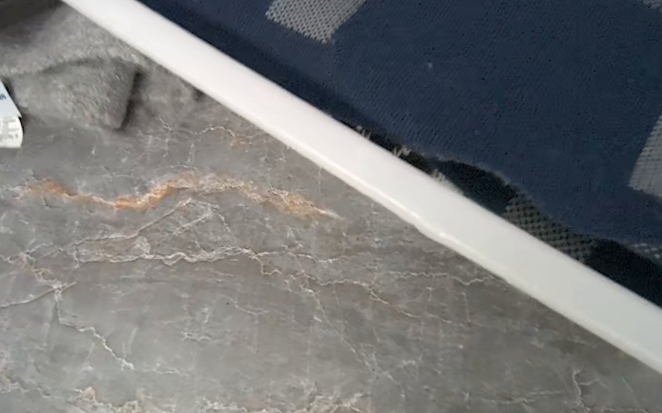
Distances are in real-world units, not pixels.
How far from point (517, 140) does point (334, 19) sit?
0.082m

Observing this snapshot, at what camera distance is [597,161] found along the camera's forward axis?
0.164m

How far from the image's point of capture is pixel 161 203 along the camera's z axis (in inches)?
9.99

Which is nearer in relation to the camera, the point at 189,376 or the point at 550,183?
the point at 550,183

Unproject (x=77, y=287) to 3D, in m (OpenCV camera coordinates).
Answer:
(-0.130, 0.039, 0.243)

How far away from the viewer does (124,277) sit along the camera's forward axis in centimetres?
24.3

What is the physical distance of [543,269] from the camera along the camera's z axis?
131 millimetres

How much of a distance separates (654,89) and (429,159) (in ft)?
0.279

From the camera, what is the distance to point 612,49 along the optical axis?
18.1cm

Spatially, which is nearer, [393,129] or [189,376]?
[393,129]

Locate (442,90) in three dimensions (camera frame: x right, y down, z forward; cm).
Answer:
(4.0, -3.9, 17.6)

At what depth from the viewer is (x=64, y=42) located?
0.817 ft

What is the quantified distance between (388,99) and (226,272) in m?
0.118

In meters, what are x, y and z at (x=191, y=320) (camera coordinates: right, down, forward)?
(-0.069, 0.052, 0.234)

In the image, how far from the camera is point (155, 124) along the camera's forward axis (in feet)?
0.880

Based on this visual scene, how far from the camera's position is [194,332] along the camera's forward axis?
0.232m

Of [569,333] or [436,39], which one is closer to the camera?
[436,39]

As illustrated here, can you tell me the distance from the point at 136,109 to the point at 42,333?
0.121 meters

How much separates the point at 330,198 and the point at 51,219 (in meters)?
0.151

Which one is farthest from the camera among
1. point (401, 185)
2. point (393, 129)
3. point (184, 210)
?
point (184, 210)

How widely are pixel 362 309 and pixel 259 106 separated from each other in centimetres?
11.4

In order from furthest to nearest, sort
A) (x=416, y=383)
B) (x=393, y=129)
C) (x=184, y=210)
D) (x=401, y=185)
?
(x=184, y=210) → (x=416, y=383) → (x=393, y=129) → (x=401, y=185)

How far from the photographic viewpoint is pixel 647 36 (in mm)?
183
